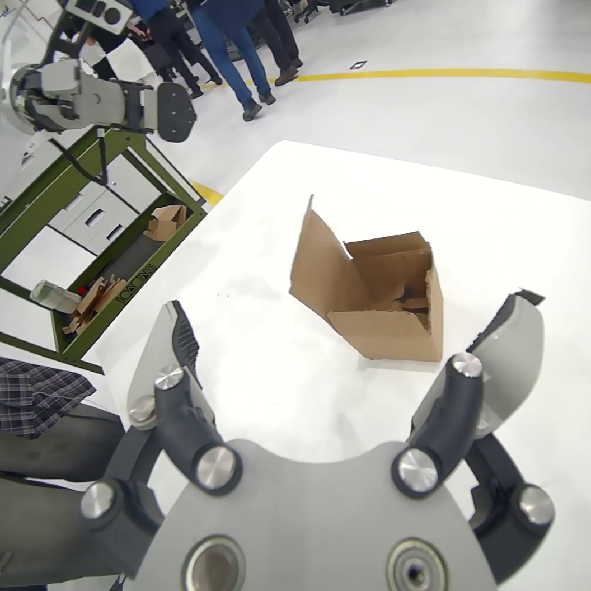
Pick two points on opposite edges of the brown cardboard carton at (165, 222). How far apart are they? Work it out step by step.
Physical size ≈ 14.2 cm
Opposite edges: (158, 241), (174, 204)
Size in the image = √((174 − 158)² + (241 − 204)²) = 40 px
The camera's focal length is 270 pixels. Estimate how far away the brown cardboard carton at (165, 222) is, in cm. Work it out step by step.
Distance from the camera = focal length × physical size / size in the image = 270 × 14.2 / 40 = 95.8 cm
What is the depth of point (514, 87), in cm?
119.0
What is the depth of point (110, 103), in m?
0.255
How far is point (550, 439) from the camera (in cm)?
20.9
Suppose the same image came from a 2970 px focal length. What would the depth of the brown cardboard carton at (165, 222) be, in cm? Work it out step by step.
Distance from the camera = focal length × physical size / size in the image = 2970 × 14.2 / 40 = 1054.3 cm
